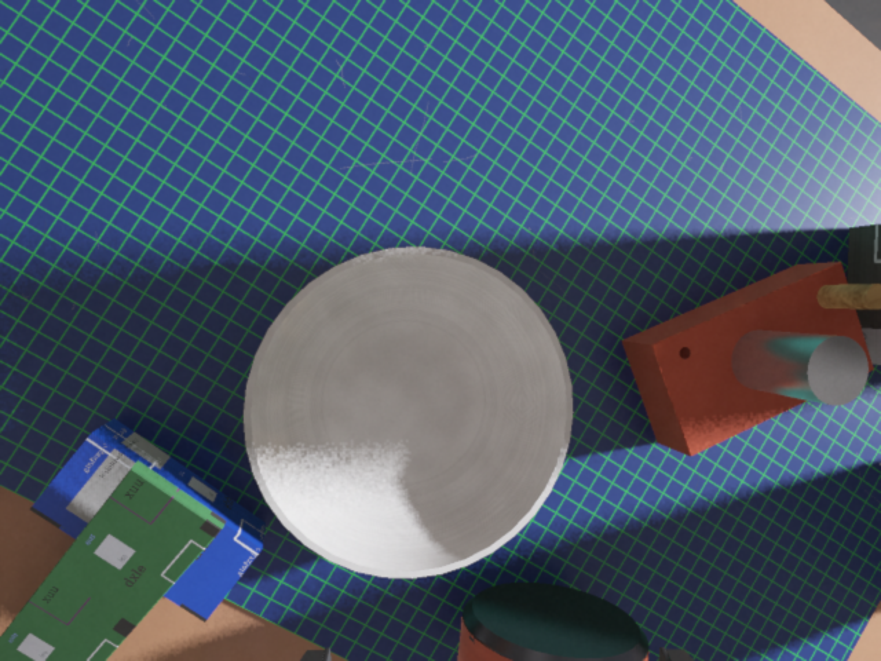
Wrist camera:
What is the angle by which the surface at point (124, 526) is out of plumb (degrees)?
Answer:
66°.
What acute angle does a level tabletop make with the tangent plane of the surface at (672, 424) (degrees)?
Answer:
89°.
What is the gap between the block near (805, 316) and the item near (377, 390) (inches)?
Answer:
1.8 inches.
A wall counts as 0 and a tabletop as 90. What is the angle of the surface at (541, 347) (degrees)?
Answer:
27°.
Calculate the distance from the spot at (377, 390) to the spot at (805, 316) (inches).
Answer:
8.6 inches.
